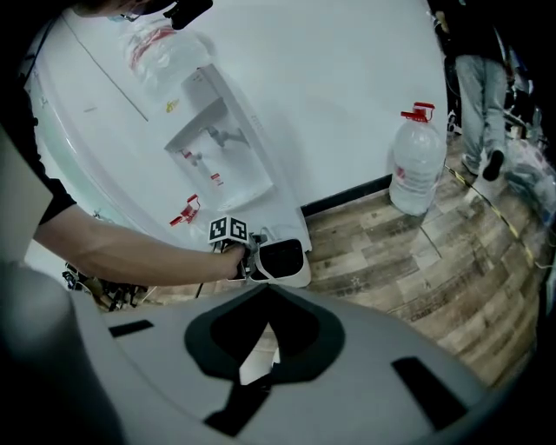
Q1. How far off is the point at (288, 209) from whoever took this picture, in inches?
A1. 18.9 in

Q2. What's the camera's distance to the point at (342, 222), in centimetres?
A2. 70.8 cm

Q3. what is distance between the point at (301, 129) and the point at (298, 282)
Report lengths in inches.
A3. 26.3 in

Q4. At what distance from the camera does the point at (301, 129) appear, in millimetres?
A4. 500 mm

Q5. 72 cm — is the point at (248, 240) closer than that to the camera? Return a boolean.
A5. True

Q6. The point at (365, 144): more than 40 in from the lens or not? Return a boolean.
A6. False

